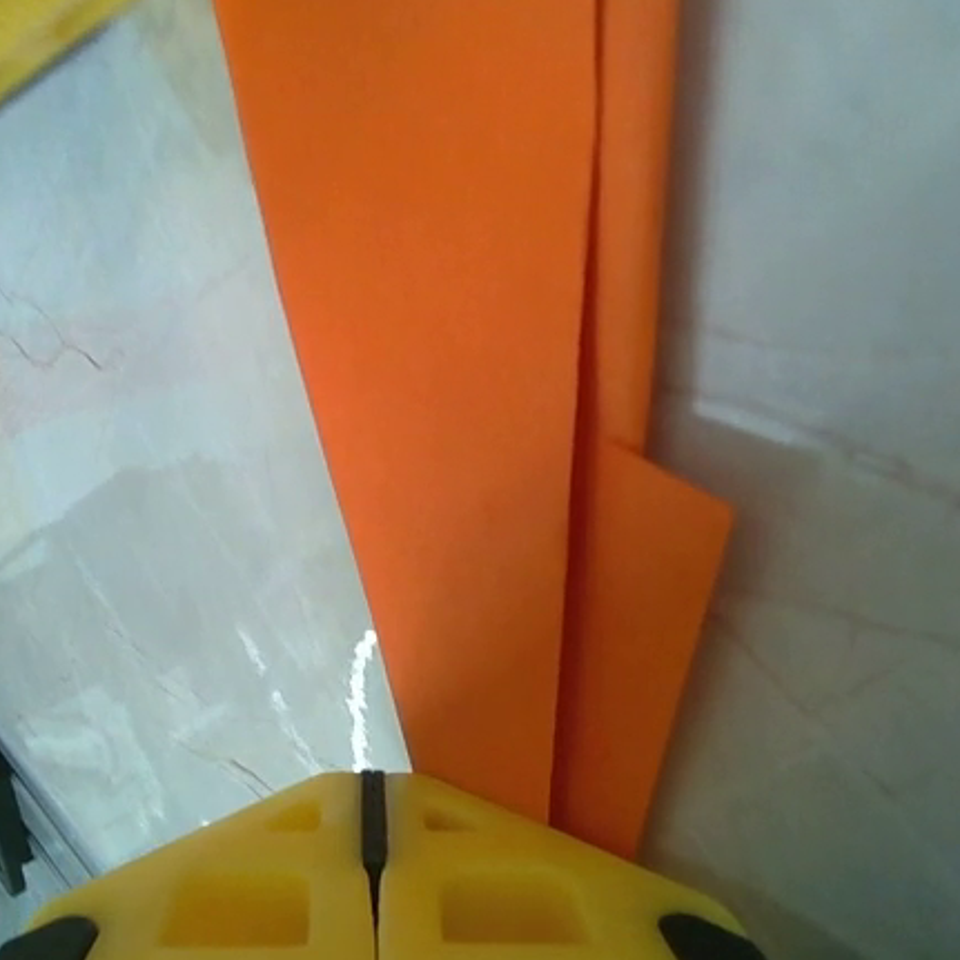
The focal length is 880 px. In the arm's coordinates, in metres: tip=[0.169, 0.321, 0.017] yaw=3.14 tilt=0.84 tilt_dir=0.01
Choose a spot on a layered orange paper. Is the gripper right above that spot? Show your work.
Layered orange paper: pixel (453, 114)
Going straight down, the gripper lands at: (437, 777)
Error right in the picture ≈ 0.004 m
Error up in the picture ≈ 0.069 m
Picture right, in the arm's axes = (cos(yaw), sin(yaw)) = (cos(3.14), sin(3.14)) = (-1.000, 0.002)
Picture up, in the arm's axes = (-sin(yaw), cos(yaw)) = (-0.002, -1.000)
Move = error right · picture right + error up · picture up = 0.004 · (-1.000, 0.002) + 0.069 · (-0.002, -1.000) = (-0.004, -0.069) m
New position = tip + move = (0.169, 0.321) + (-0.004, -0.069) = (0.165, 0.252) m
Distance to move = √((-0.004)² + (-0.069)²) = 0.069 m
Lined up (within 0.02 m)? 0.069 ≥ 0.02, so no
